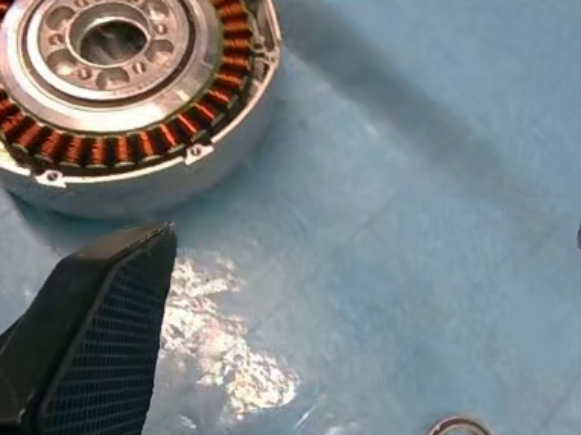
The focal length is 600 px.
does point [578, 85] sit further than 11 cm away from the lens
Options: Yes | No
Yes

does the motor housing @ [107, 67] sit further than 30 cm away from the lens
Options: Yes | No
No

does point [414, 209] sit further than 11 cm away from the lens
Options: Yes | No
Yes

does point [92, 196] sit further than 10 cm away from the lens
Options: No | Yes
Yes

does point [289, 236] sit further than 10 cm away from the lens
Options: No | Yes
Yes

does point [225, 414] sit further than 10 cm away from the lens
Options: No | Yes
Yes

